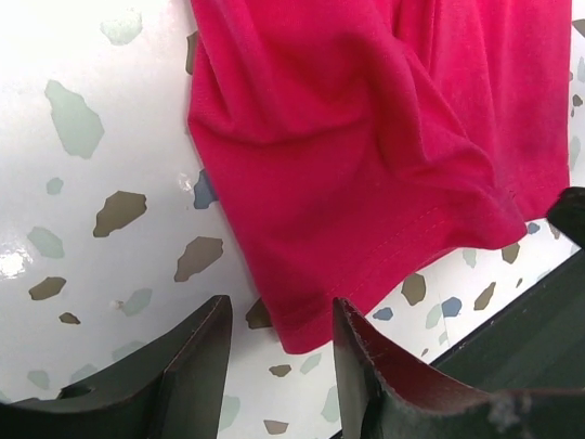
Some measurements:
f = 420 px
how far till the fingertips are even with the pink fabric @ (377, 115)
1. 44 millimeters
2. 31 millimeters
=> 1. 44 millimeters
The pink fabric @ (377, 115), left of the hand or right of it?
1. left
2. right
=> 2. right
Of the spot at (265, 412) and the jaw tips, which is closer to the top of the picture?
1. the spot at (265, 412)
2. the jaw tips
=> 2. the jaw tips
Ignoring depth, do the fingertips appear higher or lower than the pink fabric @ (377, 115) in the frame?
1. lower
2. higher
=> 1. lower
